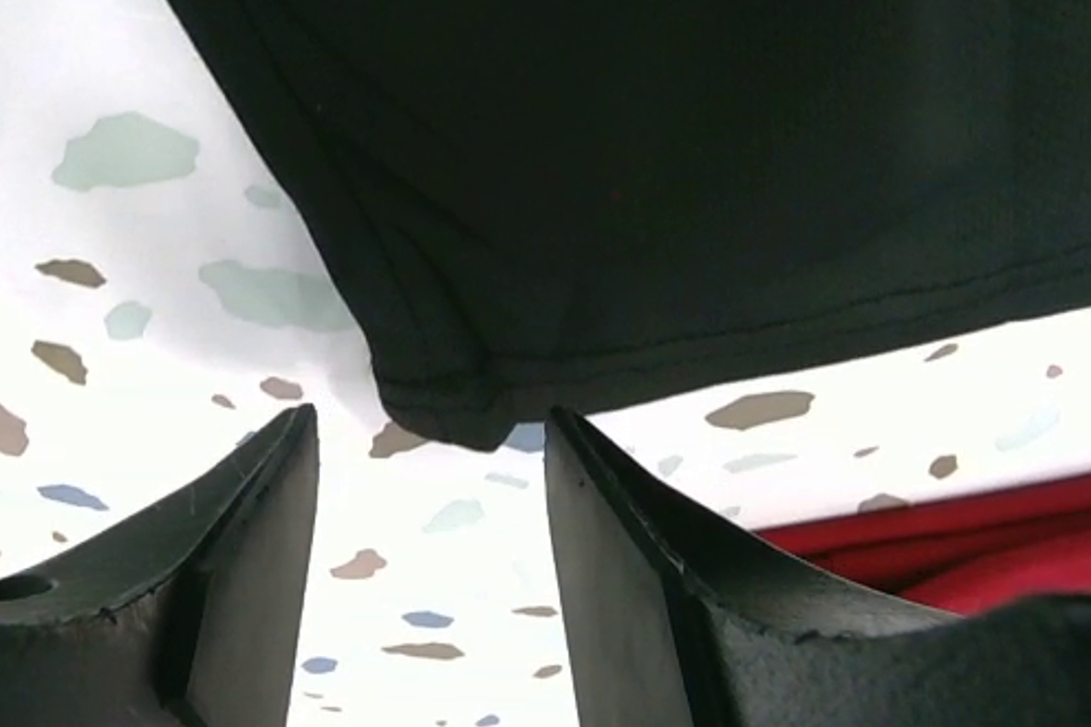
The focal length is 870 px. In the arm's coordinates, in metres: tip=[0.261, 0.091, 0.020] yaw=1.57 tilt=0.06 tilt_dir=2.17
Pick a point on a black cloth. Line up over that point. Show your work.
Black cloth: pixel (646, 89)
Spot straight below the gripper: (425, 367)
Error right in the image ≈ 0.030 m
Error up in the image ≈ 0.057 m
Image right, in the arm's axes = (cos(yaw), sin(yaw)) = (cos(1.57), sin(1.57)) = (0.001, 1.000)
Image up, in the arm's axes = (-sin(yaw), cos(yaw)) = (-1.000, 0.001)
Move = error right · image right + error up · image up = 0.030 · (0.001, 1.000) + 0.057 · (-1.000, 0.001) = (-0.057, 0.030) m
Goal = tip + move = (0.261, 0.091) + (-0.057, 0.030) = (0.204, 0.121) m
Length of the move = √((-0.057)² + 0.030²) = 0.064 m
Lined up before moving (within 0.02 m)? 0.064 ≥ 0.02, so no
